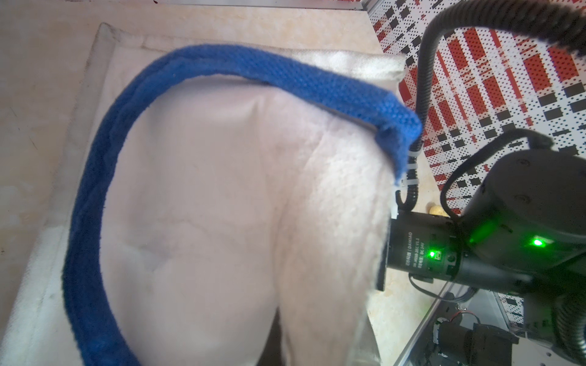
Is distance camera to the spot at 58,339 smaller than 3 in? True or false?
False
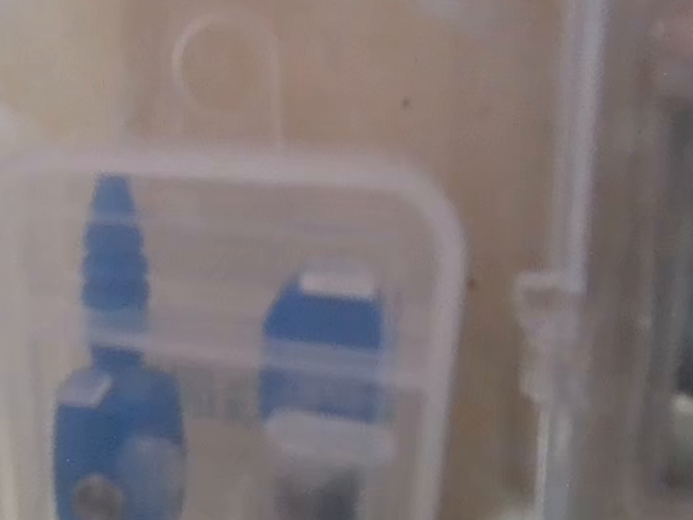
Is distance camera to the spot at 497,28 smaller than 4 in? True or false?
True
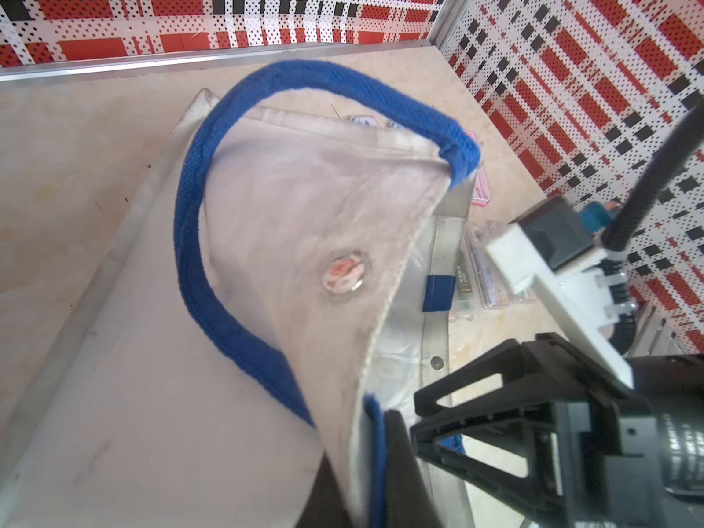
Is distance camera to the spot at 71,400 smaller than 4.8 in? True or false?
False
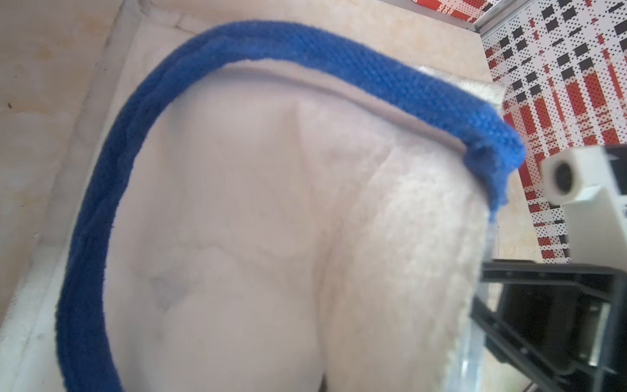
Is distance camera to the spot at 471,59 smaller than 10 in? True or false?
False
